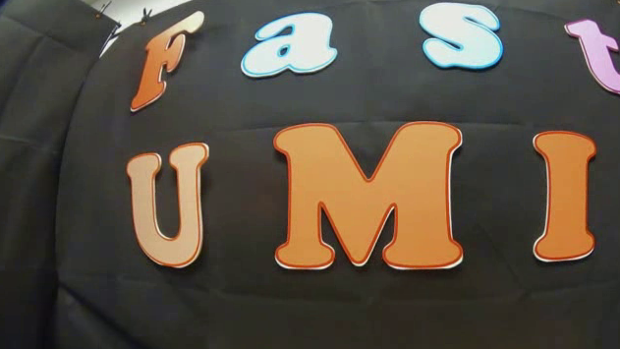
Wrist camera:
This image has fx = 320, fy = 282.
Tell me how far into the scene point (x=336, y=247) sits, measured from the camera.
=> Estimated at 500 millimetres.
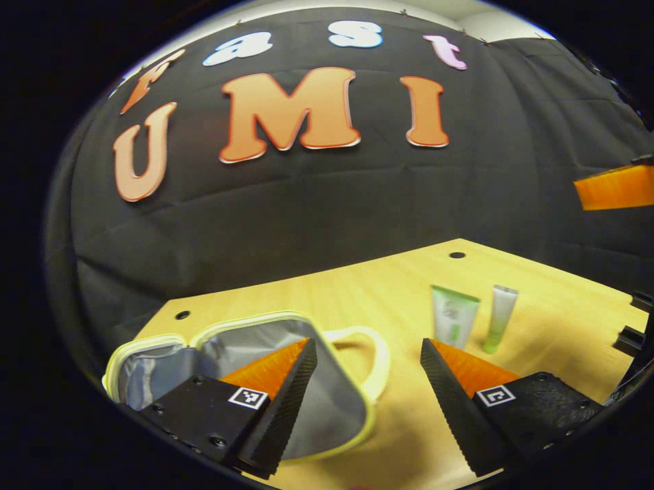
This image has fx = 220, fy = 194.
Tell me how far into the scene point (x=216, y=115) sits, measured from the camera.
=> Estimated at 431 millimetres.
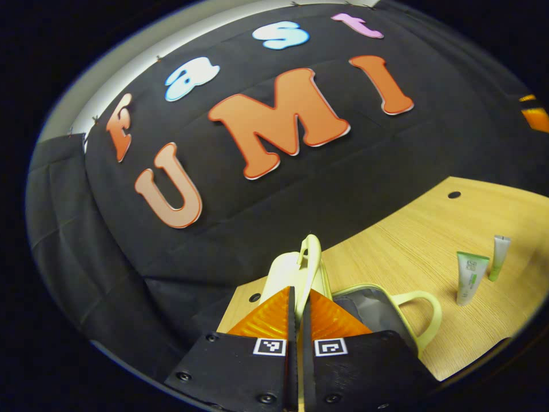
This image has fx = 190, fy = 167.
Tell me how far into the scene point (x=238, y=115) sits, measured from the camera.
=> Estimated at 409 millimetres.
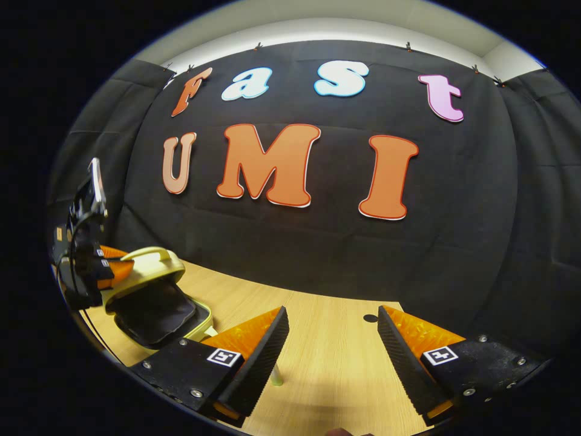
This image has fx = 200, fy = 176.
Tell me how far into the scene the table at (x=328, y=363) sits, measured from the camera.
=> Estimated at 354 millimetres.
